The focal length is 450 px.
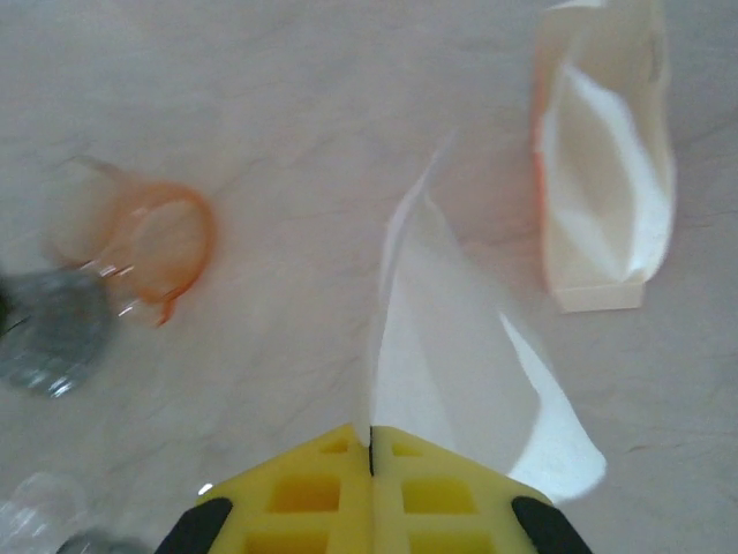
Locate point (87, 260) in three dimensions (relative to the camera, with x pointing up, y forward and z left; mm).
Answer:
(17, 417, 257)

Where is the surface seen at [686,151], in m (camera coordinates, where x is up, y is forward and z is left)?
(0.079, 0.281, -0.202)

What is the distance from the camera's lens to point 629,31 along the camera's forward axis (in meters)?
0.20

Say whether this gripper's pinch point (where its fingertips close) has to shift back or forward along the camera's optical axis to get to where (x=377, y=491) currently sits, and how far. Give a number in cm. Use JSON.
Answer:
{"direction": "back", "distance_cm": 2.8}

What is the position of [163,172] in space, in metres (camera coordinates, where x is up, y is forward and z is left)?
(0.097, 0.411, 0.183)

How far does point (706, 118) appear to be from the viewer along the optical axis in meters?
0.28

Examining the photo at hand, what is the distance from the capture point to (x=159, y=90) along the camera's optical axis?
434mm

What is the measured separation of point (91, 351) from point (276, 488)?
0.37 metres

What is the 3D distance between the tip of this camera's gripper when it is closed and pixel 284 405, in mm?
250

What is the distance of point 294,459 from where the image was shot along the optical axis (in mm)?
75

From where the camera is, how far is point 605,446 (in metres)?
0.26

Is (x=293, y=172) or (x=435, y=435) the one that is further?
(x=293, y=172)

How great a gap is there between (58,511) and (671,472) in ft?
1.47

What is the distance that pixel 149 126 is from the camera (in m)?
0.43

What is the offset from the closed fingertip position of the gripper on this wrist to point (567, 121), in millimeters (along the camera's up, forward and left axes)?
(109, 118, -94)

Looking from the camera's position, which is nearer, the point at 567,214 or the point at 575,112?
the point at 575,112

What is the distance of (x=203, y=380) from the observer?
1.162 feet

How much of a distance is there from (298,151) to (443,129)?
4.66 inches

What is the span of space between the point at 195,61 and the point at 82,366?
0.961ft

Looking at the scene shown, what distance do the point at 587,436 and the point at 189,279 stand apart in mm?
313

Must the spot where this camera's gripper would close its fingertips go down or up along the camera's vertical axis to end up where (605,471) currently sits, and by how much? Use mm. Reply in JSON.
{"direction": "down", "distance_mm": 76}

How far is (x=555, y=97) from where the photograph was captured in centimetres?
20.9

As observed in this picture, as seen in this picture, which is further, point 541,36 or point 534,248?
point 534,248

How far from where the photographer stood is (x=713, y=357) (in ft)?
0.84

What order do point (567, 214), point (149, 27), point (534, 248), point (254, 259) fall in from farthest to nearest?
1. point (149, 27)
2. point (254, 259)
3. point (534, 248)
4. point (567, 214)

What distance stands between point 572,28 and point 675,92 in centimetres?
13.8

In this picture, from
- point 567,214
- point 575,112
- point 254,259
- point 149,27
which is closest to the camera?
point 575,112
